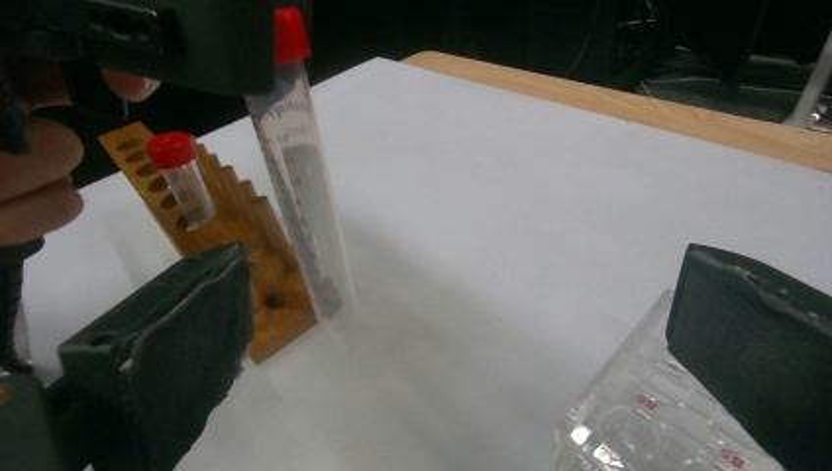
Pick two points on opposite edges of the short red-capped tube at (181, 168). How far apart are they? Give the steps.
True size ≈ 4.9 cm
Opposite edges: (164, 134), (207, 220)
Size in the image = √((207 − 164)² + (220 − 134)²) = 96 px
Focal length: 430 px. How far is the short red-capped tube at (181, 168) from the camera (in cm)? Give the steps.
Depth = focal length × true size ÷ size in the image = 430 × 4.9 ÷ 96 = 21.9 cm
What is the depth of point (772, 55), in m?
1.677
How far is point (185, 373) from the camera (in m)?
0.064
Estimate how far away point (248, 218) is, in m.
0.289
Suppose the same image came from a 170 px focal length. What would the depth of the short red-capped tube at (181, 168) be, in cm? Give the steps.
Depth = focal length × true size ÷ size in the image = 170 × 4.9 ÷ 96 = 8.7 cm
